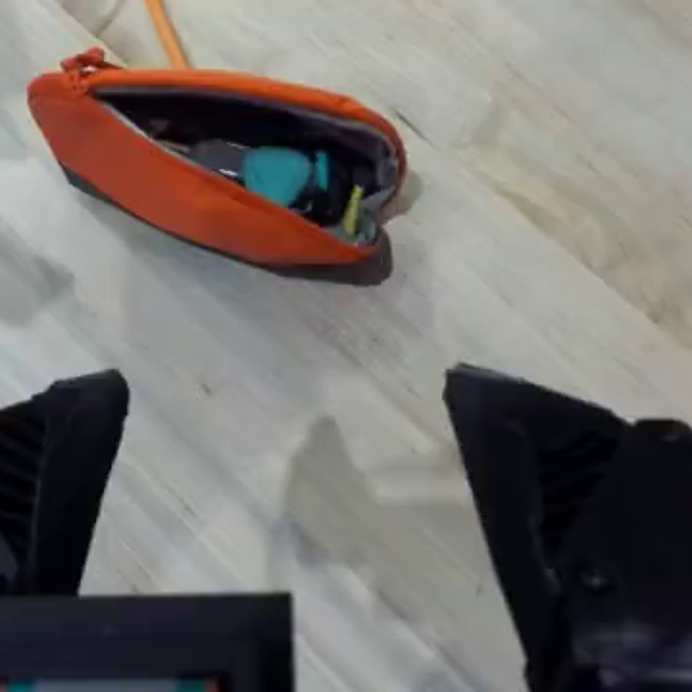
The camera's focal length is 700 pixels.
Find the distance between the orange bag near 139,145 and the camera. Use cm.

That's 38.2 cm.

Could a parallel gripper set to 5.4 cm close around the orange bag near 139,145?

No.

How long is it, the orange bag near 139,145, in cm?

It's 22.2 cm long.

